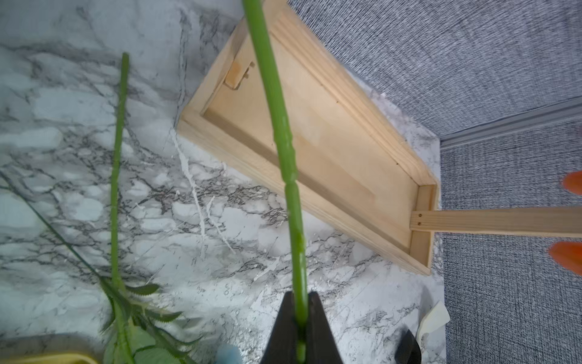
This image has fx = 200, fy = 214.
Prompt: Tell me the distance from the viewpoint to point (211,74).
1) 6.3 centimeters
2) 22.9 centimeters
3) 12.0 centimeters
Response: 2

Prompt: Tell me the distance from the viewpoint to point (242,168).
1) 41.0 centimeters
2) 62.2 centimeters
3) 27.0 centimeters
Response: 3

Prompt: Tell me the distance from the viewpoint to point (168,240).
1) 23.4 centimeters
2) 46.4 centimeters
Response: 1

Prompt: Tell me the distance from the viewpoint to point (222,38).
1) 16.9 centimeters
2) 29.4 centimeters
Response: 2

Prompt: Tell me the distance from the viewpoint to point (102,294).
1) 20.0 centimeters
2) 31.1 centimeters
Response: 1

Prompt: Tell me the distance from the viewpoint to point (520,55).
1) 41.8 centimeters
2) 61.5 centimeters
3) 90.6 centimeters
Response: 1

Prompt: Point (242,168) to point (168,240), how far?
1) 11.6 centimeters
2) 18.8 centimeters
3) 48.9 centimeters
4) 30.3 centimeters
Response: 1

